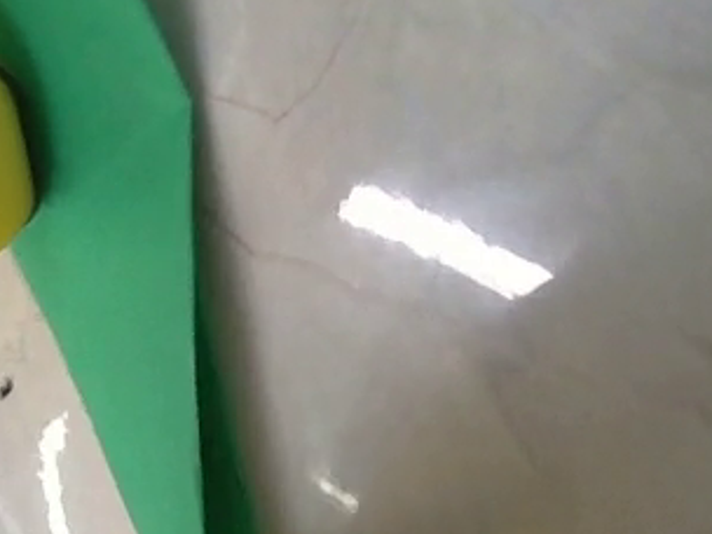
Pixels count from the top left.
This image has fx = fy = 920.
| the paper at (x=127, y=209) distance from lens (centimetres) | 8 |
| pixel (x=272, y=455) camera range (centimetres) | 9 |
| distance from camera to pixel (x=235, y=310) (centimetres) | 8 |
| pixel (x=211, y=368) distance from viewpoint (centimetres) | 9 |
